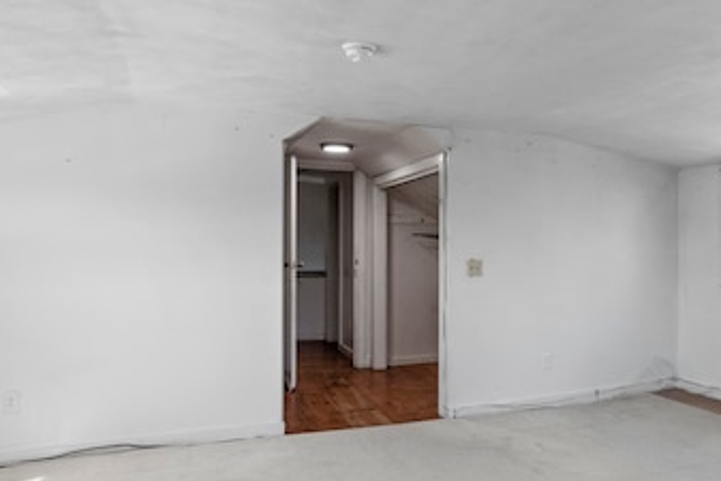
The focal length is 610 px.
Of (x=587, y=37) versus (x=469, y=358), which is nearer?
(x=587, y=37)

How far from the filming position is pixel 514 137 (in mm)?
4572

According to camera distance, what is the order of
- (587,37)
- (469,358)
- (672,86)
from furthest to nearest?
(469,358)
(672,86)
(587,37)

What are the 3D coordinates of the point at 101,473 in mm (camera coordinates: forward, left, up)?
(3547, 1337, -1253)

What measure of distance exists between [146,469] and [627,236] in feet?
12.6

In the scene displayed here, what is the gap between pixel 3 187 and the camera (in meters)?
3.87

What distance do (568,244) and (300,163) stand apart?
2965mm

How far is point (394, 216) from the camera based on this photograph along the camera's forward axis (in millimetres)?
6403

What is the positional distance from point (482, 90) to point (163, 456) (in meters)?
2.77

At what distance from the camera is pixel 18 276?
3.86 m

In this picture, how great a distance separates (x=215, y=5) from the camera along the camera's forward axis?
7.39 feet

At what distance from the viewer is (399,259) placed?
6.38m

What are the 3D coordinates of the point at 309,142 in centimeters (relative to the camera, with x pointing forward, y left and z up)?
(520, 37, 79)

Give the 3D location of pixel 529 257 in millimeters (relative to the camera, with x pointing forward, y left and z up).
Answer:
(4574, -1319, -134)

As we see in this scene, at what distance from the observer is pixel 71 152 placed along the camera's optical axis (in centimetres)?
395

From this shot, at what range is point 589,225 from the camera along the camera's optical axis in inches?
186

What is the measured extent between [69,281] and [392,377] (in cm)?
294

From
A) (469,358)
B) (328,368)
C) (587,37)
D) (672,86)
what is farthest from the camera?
(328,368)

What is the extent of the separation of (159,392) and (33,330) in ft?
2.49

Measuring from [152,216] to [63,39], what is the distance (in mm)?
1560

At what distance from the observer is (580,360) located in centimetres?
464

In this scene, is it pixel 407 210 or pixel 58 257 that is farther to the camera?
pixel 407 210
